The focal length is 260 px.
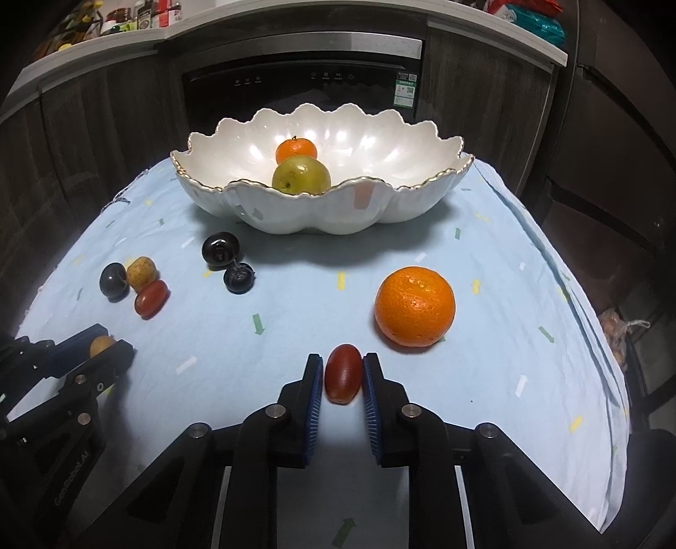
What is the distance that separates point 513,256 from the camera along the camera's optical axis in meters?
0.19

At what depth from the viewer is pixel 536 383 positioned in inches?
4.59

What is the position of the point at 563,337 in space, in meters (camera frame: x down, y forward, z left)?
(0.034, 0.136, -0.162)

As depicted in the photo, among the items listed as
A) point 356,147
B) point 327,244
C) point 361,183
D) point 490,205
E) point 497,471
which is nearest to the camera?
point 497,471

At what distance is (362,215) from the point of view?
0.15 m

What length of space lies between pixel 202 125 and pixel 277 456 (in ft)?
2.48

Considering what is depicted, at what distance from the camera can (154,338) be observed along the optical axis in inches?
5.15

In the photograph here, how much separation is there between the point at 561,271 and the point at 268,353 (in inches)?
10.10

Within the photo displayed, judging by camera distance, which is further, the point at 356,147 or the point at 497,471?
the point at 356,147

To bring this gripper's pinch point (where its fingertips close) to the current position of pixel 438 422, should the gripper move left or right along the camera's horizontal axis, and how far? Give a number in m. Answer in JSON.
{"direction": "right", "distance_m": 0.029}

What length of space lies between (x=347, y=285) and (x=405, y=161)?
0.636 feet

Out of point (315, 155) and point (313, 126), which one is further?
point (313, 126)

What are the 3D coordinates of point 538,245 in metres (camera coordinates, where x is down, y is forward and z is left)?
(-0.047, 0.206, -0.199)

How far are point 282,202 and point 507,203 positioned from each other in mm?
269

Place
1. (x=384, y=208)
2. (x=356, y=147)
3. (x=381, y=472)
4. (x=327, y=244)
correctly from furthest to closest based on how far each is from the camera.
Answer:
(x=356, y=147) → (x=327, y=244) → (x=384, y=208) → (x=381, y=472)

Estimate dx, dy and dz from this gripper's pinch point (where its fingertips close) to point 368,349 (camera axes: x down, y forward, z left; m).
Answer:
(-0.005, 0.008, -0.013)

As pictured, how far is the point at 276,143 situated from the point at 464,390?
338 mm

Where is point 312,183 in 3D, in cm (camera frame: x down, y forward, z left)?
(-8.0, 18.2, 2.2)

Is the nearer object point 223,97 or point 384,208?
point 384,208

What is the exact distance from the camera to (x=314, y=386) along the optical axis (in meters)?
0.09

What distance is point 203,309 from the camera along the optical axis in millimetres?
149

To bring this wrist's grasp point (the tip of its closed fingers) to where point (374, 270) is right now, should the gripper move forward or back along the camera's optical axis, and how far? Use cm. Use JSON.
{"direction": "forward", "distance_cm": 4.8}

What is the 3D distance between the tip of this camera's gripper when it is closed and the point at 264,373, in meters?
0.04

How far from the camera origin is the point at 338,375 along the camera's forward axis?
0.373 feet

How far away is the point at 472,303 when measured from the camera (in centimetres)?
15.8

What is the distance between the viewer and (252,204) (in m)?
0.14

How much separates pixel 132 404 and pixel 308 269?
0.14 m
